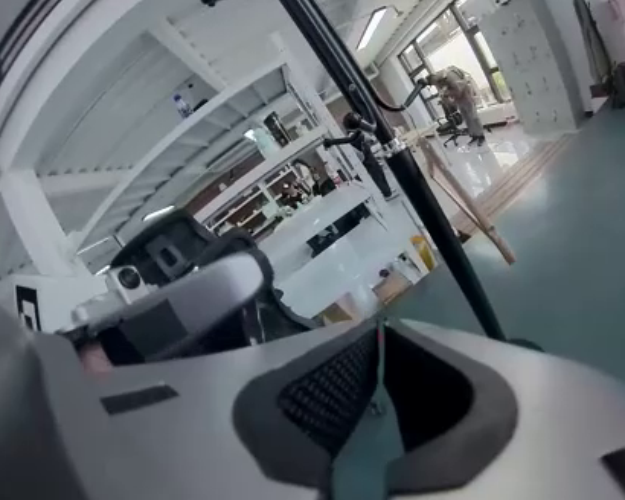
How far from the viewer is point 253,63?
8.744 ft

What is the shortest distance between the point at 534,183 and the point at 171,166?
2.859 metres

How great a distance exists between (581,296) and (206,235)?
151.2 centimetres

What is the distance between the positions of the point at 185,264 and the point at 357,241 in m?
1.311

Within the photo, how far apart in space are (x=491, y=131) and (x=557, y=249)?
3.469 meters

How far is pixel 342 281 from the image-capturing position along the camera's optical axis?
1.507m

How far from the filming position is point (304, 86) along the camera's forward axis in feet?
3.342

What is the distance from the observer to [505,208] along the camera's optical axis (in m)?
1.358

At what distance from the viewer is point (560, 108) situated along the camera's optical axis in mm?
1407

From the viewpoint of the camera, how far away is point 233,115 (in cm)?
143.7

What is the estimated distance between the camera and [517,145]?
81.95 inches

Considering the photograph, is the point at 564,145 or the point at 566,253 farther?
the point at 564,145

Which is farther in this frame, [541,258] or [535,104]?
[535,104]

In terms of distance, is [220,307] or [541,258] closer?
[220,307]

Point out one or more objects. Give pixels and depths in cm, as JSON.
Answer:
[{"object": "pole", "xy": [423, 206], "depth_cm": 39.7}]

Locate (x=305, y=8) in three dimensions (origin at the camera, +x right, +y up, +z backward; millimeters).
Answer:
(-41, 389, -265)

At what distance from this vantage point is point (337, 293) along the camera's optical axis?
57.77 inches

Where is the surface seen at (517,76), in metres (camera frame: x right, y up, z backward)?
(2.550, 2.226, -1.669)
